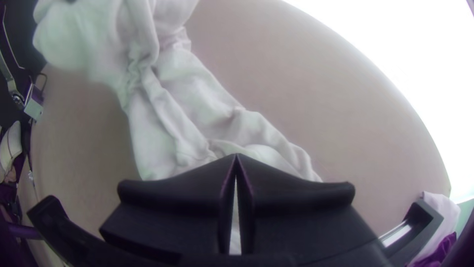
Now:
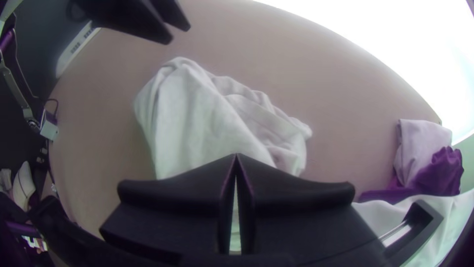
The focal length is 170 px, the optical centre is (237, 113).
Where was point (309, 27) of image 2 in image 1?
[360, 60]
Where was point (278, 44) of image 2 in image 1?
[326, 75]
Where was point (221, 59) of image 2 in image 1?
[250, 78]
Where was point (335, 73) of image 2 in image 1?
[381, 129]
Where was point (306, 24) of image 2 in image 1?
[357, 54]
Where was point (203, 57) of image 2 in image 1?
[226, 68]
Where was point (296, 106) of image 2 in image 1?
[335, 170]
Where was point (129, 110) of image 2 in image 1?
[115, 119]
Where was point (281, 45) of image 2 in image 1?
[329, 77]
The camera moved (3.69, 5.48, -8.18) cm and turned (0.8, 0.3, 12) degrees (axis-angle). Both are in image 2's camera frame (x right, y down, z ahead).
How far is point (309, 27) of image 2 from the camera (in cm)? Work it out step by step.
Same point in image 1: (360, 60)
Lens distortion: too large to triangulate
Depth ≈ 32.6 cm
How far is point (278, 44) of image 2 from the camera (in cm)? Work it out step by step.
Same point in image 1: (326, 75)
Lens distortion: too large to triangulate
Depth ≈ 30.8 cm
